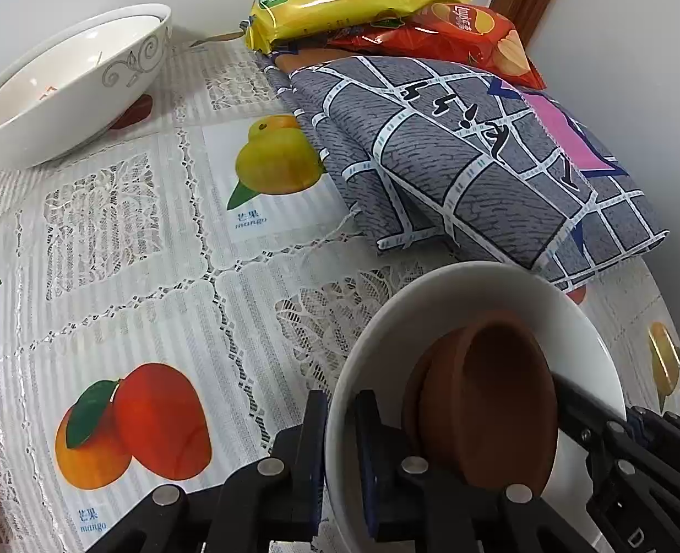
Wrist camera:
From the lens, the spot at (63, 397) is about 11.3 cm away.
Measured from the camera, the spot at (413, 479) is 6.6 cm away.
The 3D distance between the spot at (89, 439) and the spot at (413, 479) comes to 13.9 cm.
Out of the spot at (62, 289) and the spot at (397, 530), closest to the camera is the spot at (397, 530).
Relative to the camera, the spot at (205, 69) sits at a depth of 24.1 cm.
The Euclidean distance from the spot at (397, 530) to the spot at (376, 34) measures 33.2 cm.
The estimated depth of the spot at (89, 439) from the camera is 10.8 cm.
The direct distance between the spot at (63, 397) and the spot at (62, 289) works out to 5.8 cm.
